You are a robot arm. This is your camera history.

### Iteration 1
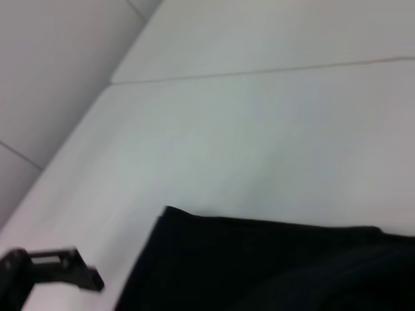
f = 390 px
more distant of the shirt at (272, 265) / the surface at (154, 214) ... The surface at (154, 214)
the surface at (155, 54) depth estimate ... 28 inches
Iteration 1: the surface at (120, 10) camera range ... 33 inches
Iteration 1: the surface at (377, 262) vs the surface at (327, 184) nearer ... The surface at (377, 262)

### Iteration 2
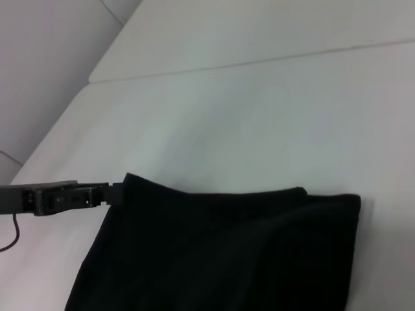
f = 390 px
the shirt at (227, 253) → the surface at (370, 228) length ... 4 inches
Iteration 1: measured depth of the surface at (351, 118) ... 14 inches
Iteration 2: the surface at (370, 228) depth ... 11 inches
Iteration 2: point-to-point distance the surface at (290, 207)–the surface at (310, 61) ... 7 inches
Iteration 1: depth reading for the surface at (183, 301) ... 14 inches
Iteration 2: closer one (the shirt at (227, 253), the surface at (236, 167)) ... The shirt at (227, 253)
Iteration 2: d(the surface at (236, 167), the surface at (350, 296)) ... 7 inches
